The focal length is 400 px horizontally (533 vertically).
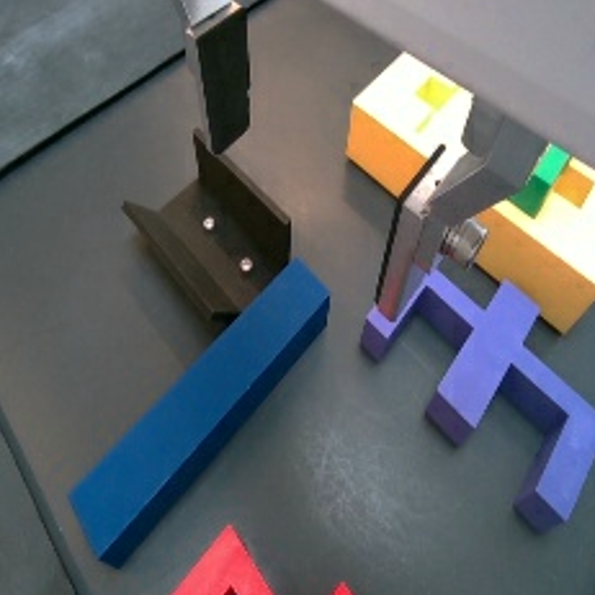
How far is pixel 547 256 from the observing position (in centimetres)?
31.0

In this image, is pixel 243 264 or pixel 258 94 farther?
pixel 258 94

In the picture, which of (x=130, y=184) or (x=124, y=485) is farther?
(x=130, y=184)

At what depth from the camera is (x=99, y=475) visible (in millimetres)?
245

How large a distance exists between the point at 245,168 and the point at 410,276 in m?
0.306

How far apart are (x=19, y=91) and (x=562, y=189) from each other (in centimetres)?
52.8

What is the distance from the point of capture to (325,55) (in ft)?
1.623

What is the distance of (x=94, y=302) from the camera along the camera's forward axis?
1.107ft

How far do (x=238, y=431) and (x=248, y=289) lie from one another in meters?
0.090

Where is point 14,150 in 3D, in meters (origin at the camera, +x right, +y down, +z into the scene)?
(-0.290, -0.113, 0.394)

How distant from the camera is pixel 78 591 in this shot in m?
0.250

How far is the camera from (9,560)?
23.3 cm

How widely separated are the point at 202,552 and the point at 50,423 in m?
0.138

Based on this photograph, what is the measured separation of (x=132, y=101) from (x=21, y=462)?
308mm

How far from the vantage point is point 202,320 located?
334 millimetres

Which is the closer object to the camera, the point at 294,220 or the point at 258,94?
the point at 294,220

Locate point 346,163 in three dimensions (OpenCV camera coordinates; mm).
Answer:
(50, -104, 417)

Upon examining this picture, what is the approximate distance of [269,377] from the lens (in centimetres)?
29.4

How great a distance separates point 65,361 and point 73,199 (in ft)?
0.450

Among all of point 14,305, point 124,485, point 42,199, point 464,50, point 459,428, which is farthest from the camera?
point 42,199

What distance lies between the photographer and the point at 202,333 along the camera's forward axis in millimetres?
329

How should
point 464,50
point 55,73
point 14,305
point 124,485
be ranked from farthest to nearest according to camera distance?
point 55,73, point 14,305, point 124,485, point 464,50

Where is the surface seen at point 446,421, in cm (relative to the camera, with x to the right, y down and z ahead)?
(10.7, 6.6, 29.3)
